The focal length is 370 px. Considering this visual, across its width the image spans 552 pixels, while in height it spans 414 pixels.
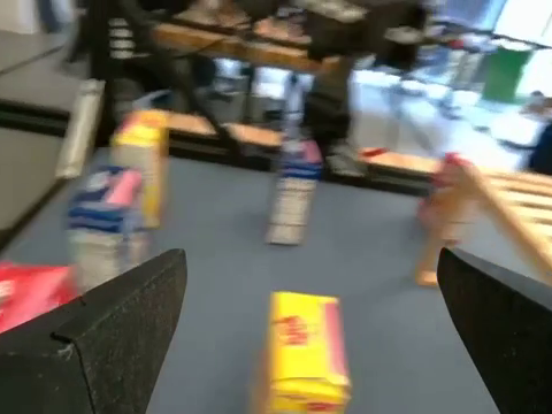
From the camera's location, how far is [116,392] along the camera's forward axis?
72 millimetres

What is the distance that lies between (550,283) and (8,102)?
0.79 meters

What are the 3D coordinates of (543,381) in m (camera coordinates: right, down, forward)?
(0.050, 0.033, 0.069)

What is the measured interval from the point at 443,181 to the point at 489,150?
3044 millimetres

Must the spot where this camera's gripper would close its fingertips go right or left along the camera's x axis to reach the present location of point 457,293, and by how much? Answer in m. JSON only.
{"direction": "right", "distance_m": 0.034}

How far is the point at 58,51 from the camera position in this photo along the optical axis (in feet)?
10.87

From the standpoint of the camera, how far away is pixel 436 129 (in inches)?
129.18

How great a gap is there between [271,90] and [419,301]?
283.0 cm

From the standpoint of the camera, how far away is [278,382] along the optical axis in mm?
203

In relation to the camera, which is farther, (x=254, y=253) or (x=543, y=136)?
(x=543, y=136)

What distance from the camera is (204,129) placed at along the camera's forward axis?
0.70 m

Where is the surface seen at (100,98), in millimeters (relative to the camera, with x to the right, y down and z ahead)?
(-264, -164, 568)

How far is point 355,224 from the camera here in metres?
0.56

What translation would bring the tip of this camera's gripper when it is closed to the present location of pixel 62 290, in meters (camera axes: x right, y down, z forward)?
(-0.145, 0.034, 0.125)

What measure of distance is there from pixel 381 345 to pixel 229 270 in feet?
0.60

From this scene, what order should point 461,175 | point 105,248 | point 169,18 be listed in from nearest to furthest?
1. point 105,248
2. point 461,175
3. point 169,18

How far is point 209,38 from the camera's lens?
1454mm

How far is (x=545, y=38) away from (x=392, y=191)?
4279mm

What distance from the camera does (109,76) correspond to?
559 millimetres

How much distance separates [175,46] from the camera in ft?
4.83

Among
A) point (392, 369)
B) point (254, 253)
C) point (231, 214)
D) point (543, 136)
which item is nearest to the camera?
point (392, 369)

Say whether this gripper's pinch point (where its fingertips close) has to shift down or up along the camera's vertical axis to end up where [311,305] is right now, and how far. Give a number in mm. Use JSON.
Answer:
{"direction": "down", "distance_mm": 47}

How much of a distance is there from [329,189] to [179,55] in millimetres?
1132

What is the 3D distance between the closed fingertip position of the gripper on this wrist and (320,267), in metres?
0.36

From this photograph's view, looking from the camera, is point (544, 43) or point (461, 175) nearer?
point (461, 175)

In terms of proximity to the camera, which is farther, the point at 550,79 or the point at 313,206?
the point at 550,79

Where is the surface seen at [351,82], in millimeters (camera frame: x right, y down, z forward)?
(120, -197, 588)
